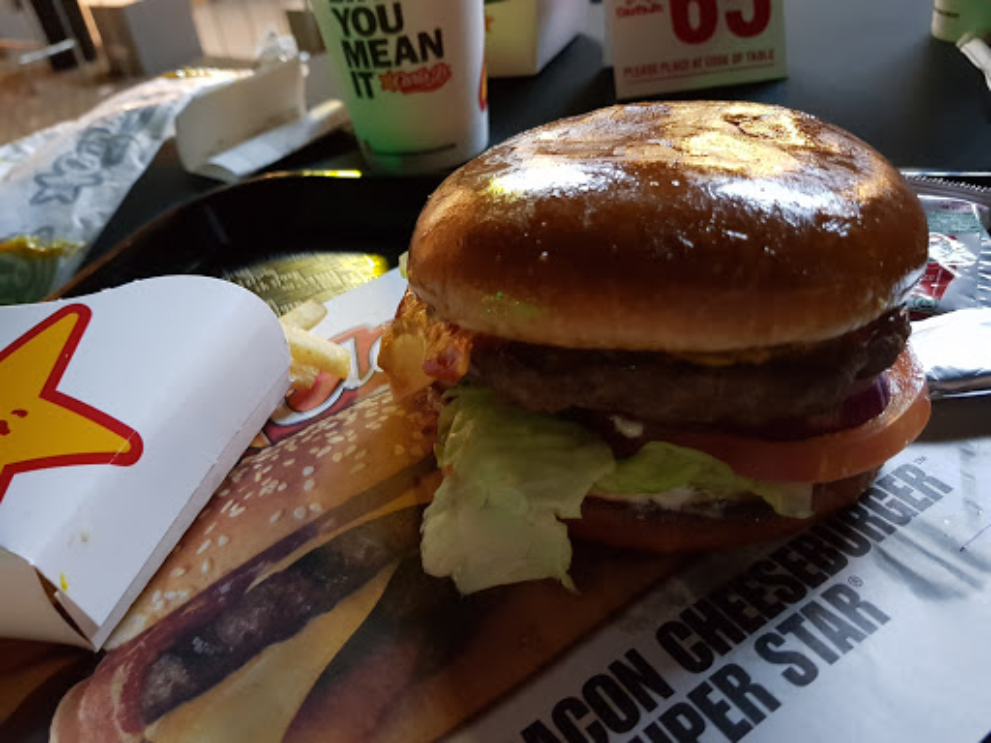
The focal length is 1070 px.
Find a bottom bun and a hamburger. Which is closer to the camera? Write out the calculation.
Bottom bun: pixel (703, 527), depth: about 23.8 cm
Hamburger: pixel (659, 335), depth: about 21.4 cm
Compare the depths: 21.4 < 23.8
Closer to the camera: hamburger
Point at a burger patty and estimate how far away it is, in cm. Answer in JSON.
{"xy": [695, 384], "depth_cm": 22.0}
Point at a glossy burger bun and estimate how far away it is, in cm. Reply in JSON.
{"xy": [672, 233], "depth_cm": 21.3}
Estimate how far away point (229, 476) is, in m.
0.282
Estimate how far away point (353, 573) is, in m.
0.249
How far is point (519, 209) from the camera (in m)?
0.225
